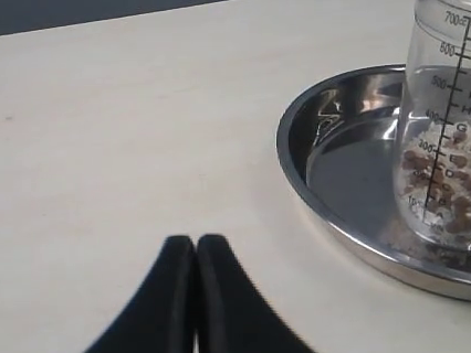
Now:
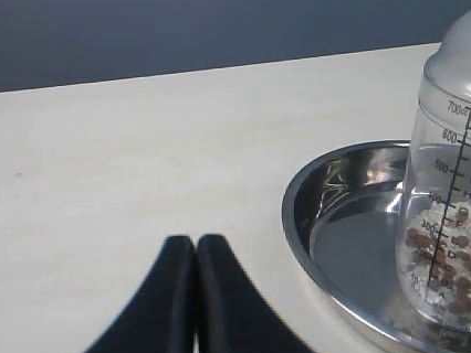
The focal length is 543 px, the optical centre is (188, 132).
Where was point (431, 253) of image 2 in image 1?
[429, 174]
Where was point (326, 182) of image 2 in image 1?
[321, 112]
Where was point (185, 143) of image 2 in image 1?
[177, 81]
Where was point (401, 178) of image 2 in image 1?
[398, 102]
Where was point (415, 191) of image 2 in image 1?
[411, 115]
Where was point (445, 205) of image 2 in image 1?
[442, 124]
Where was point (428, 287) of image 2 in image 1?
[426, 208]
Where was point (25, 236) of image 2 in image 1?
[19, 179]
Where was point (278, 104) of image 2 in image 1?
[271, 36]
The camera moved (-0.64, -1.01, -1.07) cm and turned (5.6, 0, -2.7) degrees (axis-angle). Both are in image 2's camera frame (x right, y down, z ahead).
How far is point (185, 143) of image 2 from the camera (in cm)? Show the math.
In image 1: (177, 81)
Lens distortion: small
Without the rotation = (177, 81) rotated by (-5.6, 0, 2.7) degrees = (178, 134)
Shift in y = 134 - 143 = -9 px, too small to triangulate
Estimated depth ~ 55.0 cm
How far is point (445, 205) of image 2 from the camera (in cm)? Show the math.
In image 1: (442, 124)
Lens distortion: small
Without the rotation = (442, 124) rotated by (-5.6, 0, 2.7) degrees = (442, 189)
Shift in y = 189 - 205 = -16 px
Pixels from centre = 189 - 132 = 57 px
Depth = (focal length * move down - pixels from centre * move ahead) / shift = (543 * (-1.01) - 57 * (-1.07)) / (-16) = (-548.43 - (-60.99)) / (-16) = -487.44 / (-16) = 30.5 cm
